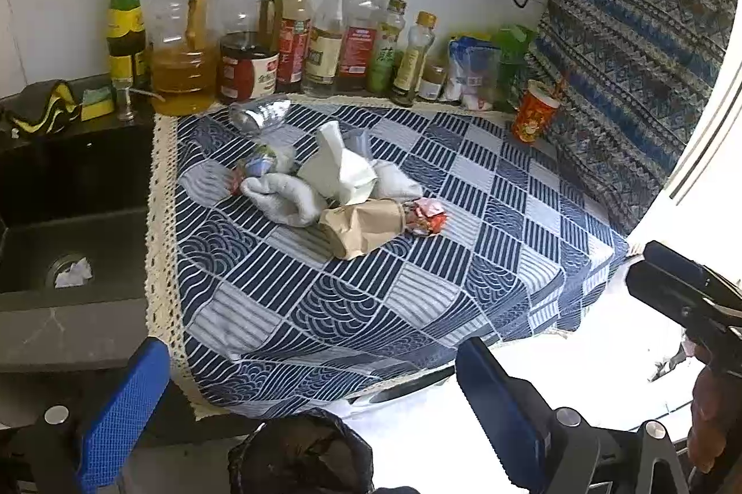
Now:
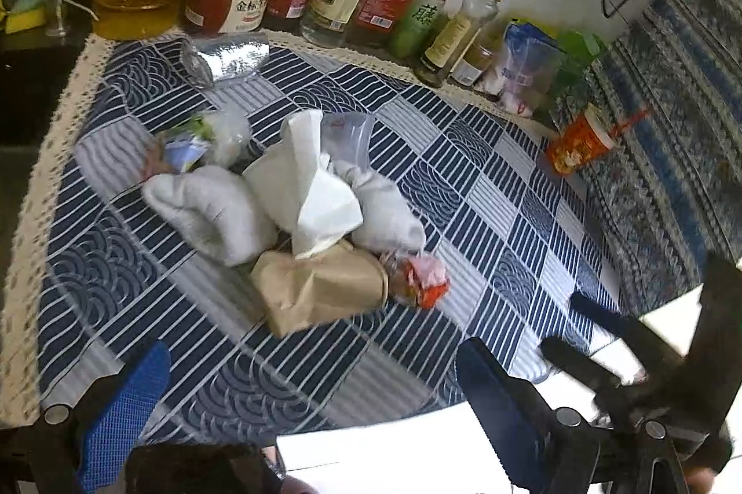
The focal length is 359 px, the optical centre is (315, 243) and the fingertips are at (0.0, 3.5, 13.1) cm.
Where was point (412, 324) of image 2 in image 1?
[432, 248]
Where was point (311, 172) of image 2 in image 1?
[339, 153]
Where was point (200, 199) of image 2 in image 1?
[279, 184]
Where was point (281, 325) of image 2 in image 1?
[346, 244]
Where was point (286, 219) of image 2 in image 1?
[331, 189]
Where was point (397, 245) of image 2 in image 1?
[404, 196]
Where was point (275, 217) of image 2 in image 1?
[324, 193]
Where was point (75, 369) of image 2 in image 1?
[211, 302]
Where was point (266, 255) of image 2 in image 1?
[324, 211]
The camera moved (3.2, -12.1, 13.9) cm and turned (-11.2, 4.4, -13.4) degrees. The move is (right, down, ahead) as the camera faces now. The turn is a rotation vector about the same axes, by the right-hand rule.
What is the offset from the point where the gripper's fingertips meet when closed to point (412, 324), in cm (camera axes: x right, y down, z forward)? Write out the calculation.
Same point in image 1: (432, 248)
Lens distortion: small
Without the rotation = (432, 248) rotated by (11.2, -4.4, 13.4) degrees = (407, 202)
Disparity in y = 202 − 324 = -122 px
Pixels from centre = 202 − 243 = -41 px
Depth = (focal length × move down − pixels from centre × move ahead) ÷ disparity = (359 × (-12.1) − (-41) × 13.9) ÷ (-122) = (-4343.9 − (-569.9)) ÷ (-122) = -3774 ÷ (-122) = 30.9 cm
Right of the camera ≈ 8.8 cm
Down from the camera ≈ 7.4 cm
From the fingertips = (right, down, depth) − fingertips = (8.8, 7.4, 30.9) − (0.0, 3.5, 13.1) = (8.8, 3.9, 17.8) cm
If I closed now, would that point be between the fingertips? no
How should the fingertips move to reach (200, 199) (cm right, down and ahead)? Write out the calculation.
Same point in image 1: (279, 184)
Lens distortion: small
Without the rotation = (279, 184) rotated by (11.2, -4.4, 13.4) degrees = (272, 97)
Disparity in y = 97 − 199 = -102 px
Pixels from centre = 97 − 243 = -146 px
Depth = (focal length × move down − pixels from centre × move ahead) ÷ disparity = (359 × (-12.1) − (-146) × 13.9) ÷ (-102) = (-4343.9 − (-2029.4)) ÷ (-102) = -2314.5 ÷ (-102) = 22.7 cm
Right of the camera ≈ -7.6 cm
Down from the camera ≈ -2.9 cm
From the fingertips = (right, down, depth) − fingertips = (-7.6, -2.9, 22.7) − (0.0, 3.5, 13.1) = (-7.6, -6.4, 9.6) cm
If I closed now, would that point be between the fingertips? no
